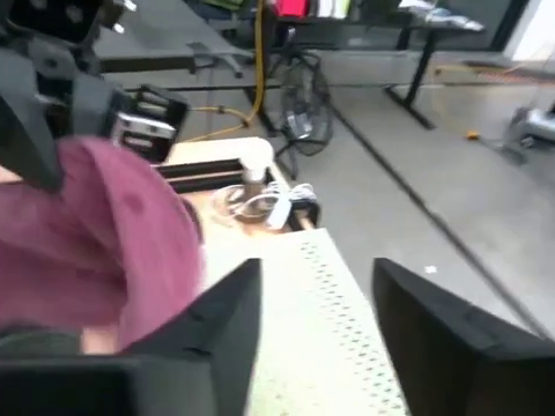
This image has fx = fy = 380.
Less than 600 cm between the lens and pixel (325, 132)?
yes
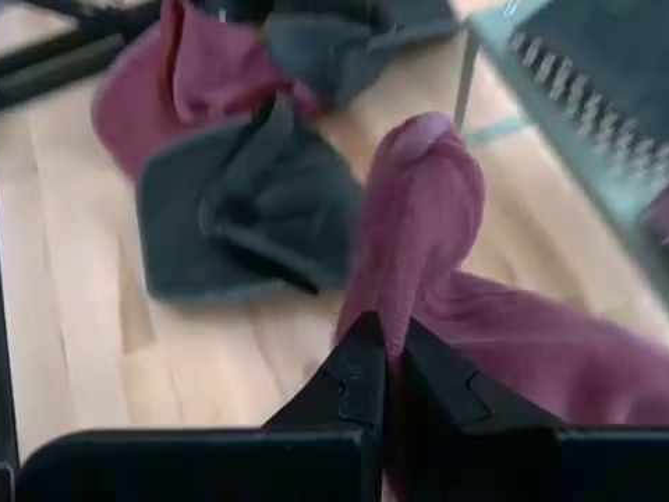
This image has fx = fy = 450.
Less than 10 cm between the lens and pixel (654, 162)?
no
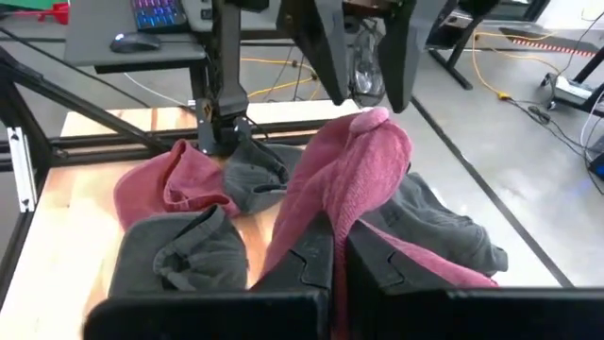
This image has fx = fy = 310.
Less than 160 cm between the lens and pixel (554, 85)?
no
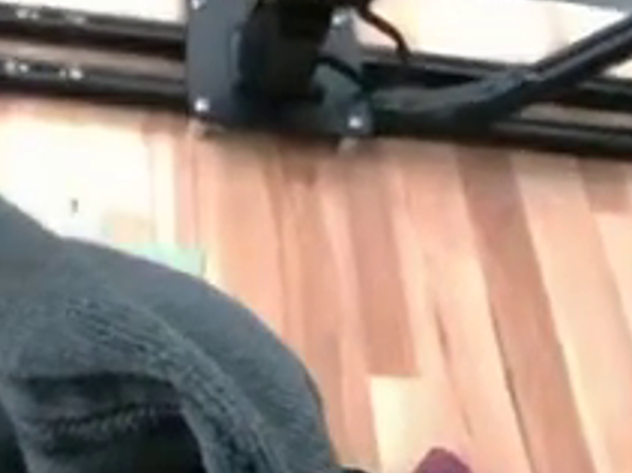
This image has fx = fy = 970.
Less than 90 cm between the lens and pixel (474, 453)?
yes
